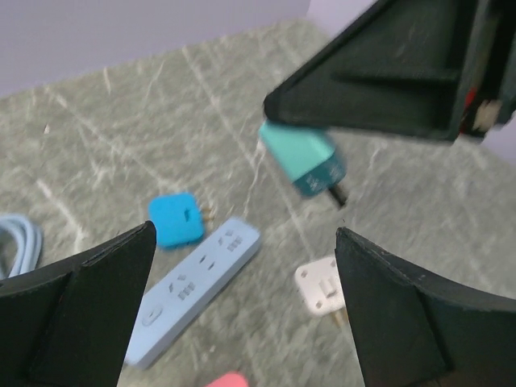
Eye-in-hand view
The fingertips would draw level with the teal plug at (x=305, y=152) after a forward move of three centimetres.
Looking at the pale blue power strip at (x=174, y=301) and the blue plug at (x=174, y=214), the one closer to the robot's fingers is the pale blue power strip.
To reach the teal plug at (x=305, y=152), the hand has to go right.
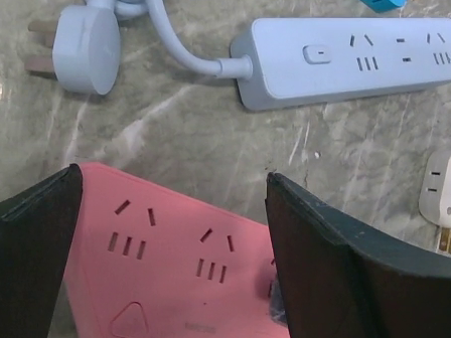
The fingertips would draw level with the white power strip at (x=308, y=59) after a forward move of eight centimetres.
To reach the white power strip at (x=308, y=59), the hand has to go right.
